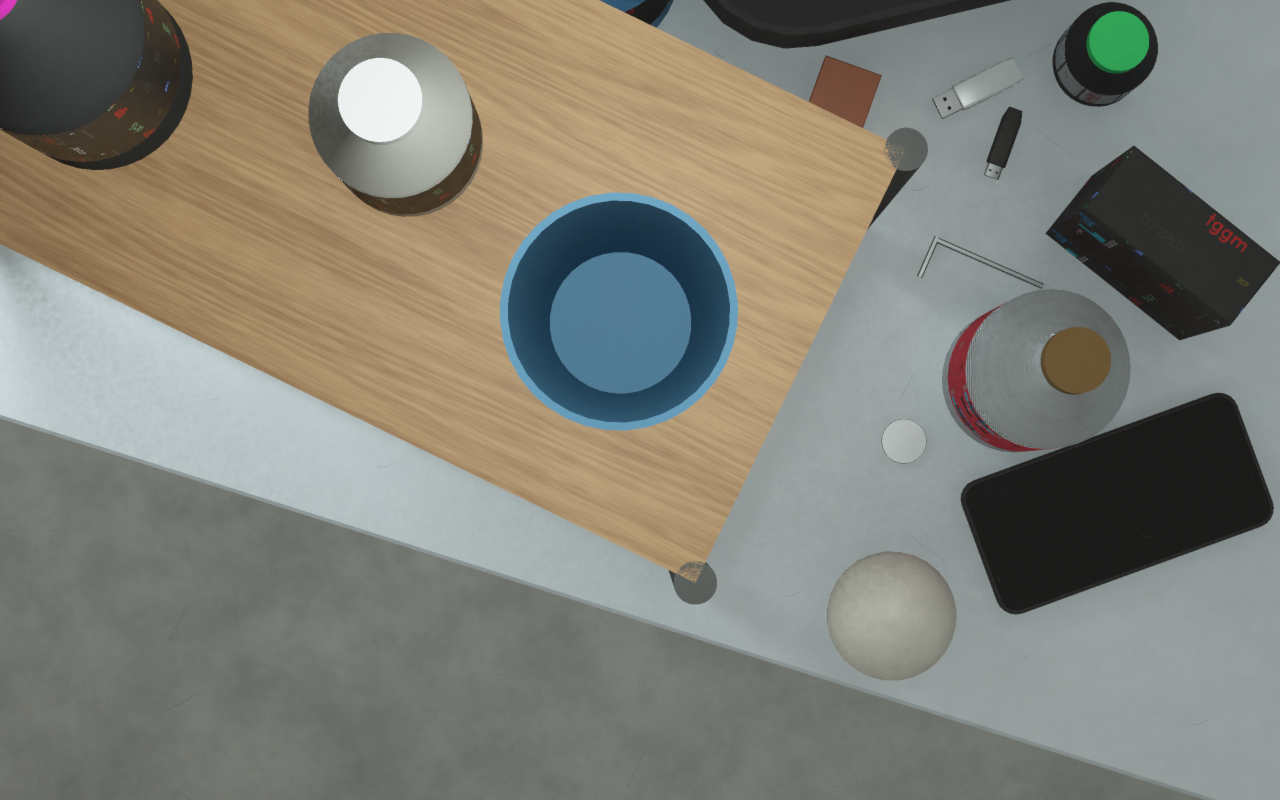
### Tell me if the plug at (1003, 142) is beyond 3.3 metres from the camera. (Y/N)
N.

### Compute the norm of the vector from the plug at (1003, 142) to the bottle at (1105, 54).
0.11 metres.

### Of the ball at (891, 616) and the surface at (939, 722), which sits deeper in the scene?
The surface at (939, 722).

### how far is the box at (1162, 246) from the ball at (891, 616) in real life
0.25 metres.

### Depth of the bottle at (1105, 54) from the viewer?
1.96 metres.

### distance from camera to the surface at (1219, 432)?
2.04 metres.

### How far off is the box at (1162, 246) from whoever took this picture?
1.87 metres.

